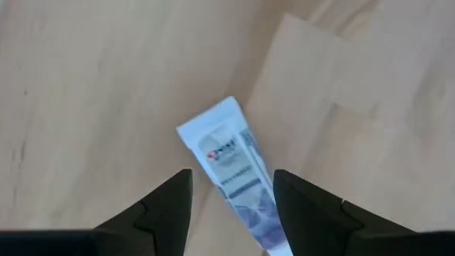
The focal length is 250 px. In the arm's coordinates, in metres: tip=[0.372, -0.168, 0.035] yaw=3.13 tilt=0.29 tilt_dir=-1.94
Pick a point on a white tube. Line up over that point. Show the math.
White tube: at (238, 183)
Where the gripper would land: (226, 171)
Gap right in the picture: about 0.006 m
Gap up in the picture: about -0.007 m
Picture right, in the arm's axes = (cos(yaw), sin(yaw)) = (cos(3.13), sin(3.13)) = (-1.000, 0.012)
Picture up, in the arm's axes = (-sin(yaw), cos(yaw)) = (-0.012, -1.000)
Move = gap right * picture right + gap up * picture up = 0.006 * (-1.000, 0.012) + (-0.007) * (-0.012, -1.000) = (-0.006, 0.007) m
Target = tip + move = (0.372, -0.168) + (-0.006, 0.007) = (0.366, -0.161) m
Distance to move = sqrt((-0.006)^2 + 0.007^2) = 0.009 m
Already lined up (within 0.02 m)? 0.009 < 0.02, so yes
